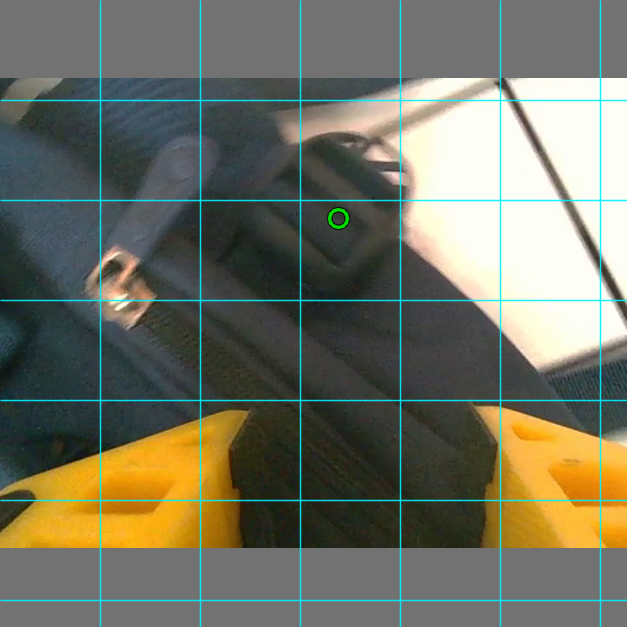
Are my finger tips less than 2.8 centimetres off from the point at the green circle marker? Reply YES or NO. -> NO
